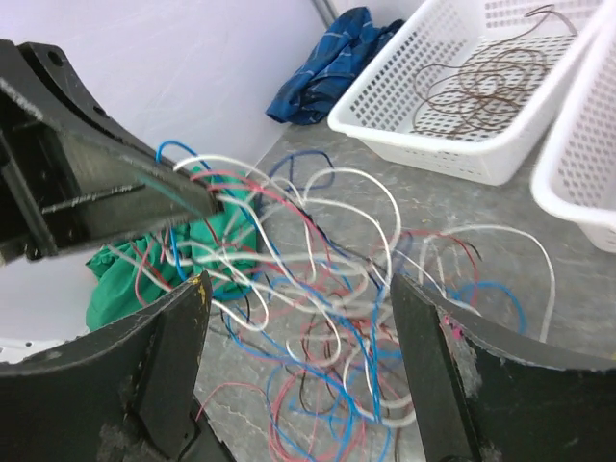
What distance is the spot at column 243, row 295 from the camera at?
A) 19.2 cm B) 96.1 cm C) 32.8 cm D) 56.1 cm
D) 56.1 cm
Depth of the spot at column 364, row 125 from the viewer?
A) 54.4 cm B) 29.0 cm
A) 54.4 cm
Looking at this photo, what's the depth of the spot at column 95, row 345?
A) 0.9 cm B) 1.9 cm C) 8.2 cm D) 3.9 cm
C) 8.2 cm
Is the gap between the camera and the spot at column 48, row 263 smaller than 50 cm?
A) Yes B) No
B) No
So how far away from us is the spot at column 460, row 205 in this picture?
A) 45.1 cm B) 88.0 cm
A) 45.1 cm
